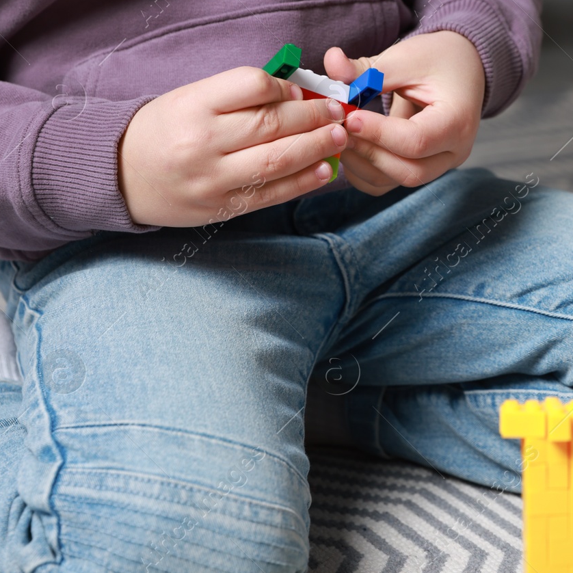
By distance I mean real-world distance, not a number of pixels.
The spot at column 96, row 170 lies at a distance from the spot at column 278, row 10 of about 5in.
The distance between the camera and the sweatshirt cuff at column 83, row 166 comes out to 27in.
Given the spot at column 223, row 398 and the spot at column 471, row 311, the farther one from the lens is the spot at column 471, row 311.
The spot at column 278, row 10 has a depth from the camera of 30in.
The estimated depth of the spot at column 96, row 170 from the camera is 26in.
